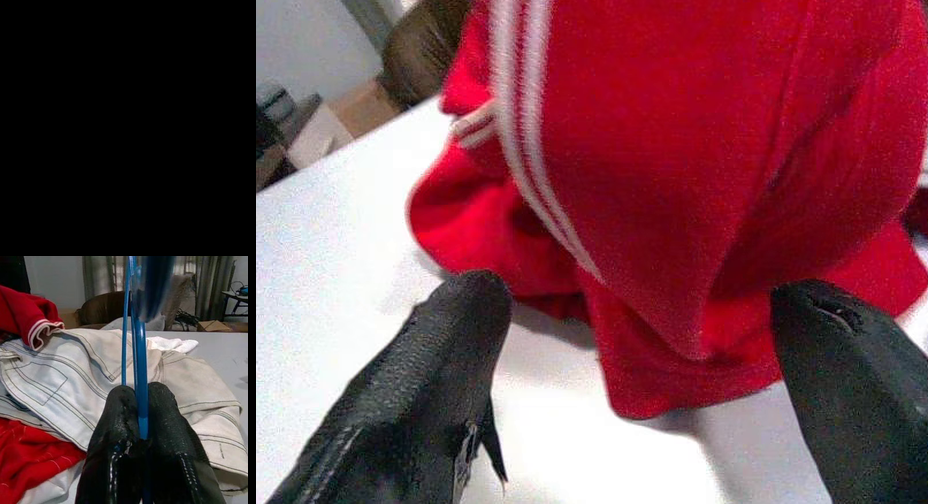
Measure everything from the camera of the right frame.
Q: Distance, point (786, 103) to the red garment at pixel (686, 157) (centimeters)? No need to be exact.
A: ~2 centimeters
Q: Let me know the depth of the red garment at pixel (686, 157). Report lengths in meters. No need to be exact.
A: ~0.07 meters
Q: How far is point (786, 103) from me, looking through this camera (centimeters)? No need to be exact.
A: ~7 centimeters
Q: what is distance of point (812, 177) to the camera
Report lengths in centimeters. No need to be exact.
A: ~9 centimeters
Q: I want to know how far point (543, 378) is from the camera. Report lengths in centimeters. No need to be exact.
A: ~19 centimeters
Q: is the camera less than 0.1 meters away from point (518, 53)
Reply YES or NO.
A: YES
